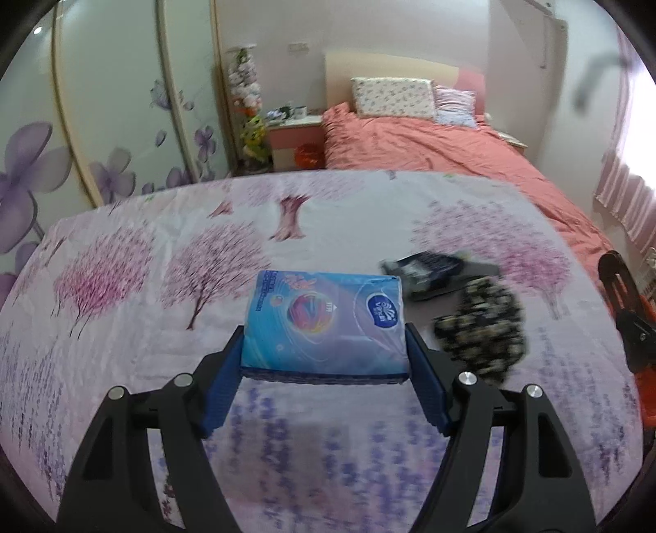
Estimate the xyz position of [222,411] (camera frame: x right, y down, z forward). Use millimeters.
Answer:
(-37, 51, 74)

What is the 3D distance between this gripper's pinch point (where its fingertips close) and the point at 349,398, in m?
0.062

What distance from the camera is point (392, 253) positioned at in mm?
251

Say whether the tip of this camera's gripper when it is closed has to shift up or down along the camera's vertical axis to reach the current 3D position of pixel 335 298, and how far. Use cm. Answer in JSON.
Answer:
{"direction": "up", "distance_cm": 2.2}

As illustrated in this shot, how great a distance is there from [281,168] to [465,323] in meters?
1.966

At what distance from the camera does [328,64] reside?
150.2 centimetres

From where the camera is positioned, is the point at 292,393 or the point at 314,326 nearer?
the point at 314,326

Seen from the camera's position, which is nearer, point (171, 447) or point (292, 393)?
point (171, 447)

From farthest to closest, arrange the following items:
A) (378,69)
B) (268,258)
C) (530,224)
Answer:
(378,69), (530,224), (268,258)

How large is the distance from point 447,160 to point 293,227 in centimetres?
116.9

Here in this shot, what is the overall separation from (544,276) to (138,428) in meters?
0.370

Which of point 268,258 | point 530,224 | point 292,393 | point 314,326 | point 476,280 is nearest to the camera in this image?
point 314,326

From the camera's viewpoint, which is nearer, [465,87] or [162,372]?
[162,372]

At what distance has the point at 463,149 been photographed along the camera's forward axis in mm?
1253

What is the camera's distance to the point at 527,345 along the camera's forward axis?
6.64 inches

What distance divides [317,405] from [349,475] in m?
0.055

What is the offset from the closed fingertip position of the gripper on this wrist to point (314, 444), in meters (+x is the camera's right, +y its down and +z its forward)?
(-0.008, 0.078, 0.003)

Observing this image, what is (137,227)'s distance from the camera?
312 millimetres

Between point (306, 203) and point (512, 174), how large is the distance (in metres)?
1.344

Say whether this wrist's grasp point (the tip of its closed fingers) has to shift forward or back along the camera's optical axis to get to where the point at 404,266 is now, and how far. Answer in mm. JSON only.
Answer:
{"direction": "forward", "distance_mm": 84}

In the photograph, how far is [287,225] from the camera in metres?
0.289

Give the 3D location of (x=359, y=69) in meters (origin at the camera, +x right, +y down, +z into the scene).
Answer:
(0.255, -1.572, 1.522)

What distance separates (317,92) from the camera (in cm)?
172.2

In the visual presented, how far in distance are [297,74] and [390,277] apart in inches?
85.86

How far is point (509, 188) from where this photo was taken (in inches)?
14.55

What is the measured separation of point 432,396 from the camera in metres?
0.075

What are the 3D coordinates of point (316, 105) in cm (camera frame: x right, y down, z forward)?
(-8.6, -136.5, 180.7)
